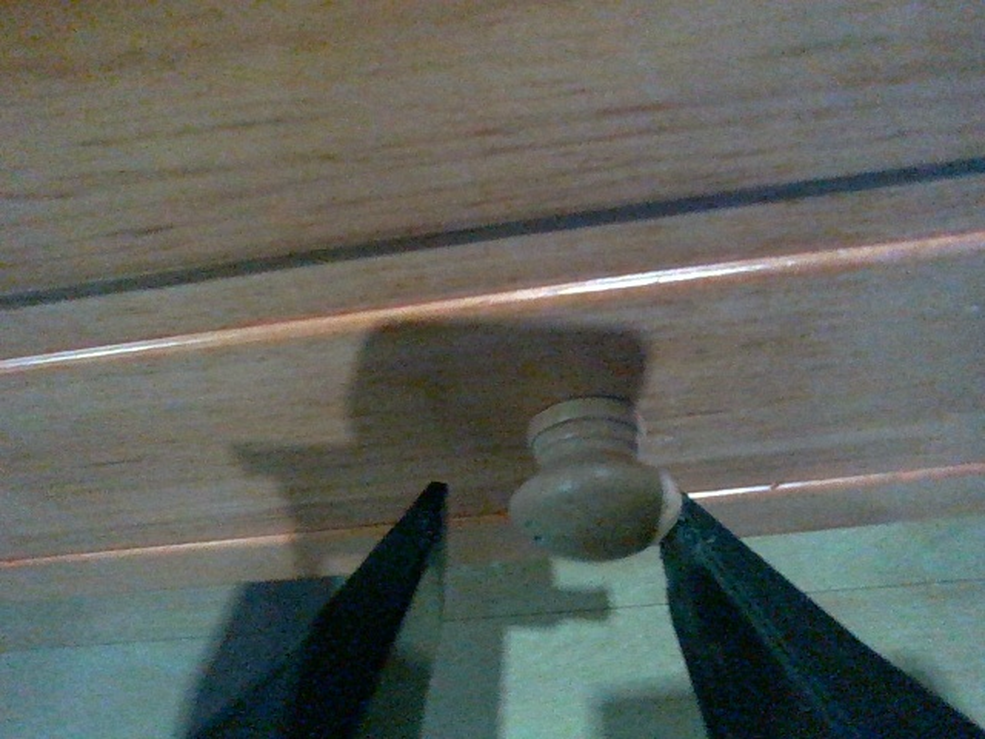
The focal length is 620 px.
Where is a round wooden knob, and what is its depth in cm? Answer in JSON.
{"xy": [593, 493], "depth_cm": 7.9}
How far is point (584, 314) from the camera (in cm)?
7.2
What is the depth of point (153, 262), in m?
0.07
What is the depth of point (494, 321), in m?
0.07
